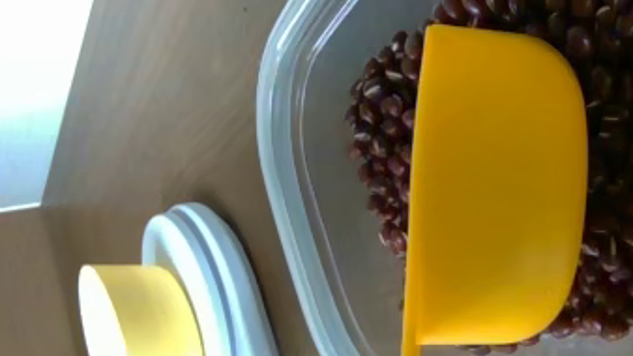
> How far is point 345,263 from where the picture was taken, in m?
~0.182 m
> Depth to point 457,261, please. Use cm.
~9.7 cm
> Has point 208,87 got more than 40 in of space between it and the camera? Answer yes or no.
no
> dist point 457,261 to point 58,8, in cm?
~64.0 cm
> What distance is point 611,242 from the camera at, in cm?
~12.5 cm
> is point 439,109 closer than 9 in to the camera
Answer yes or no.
yes
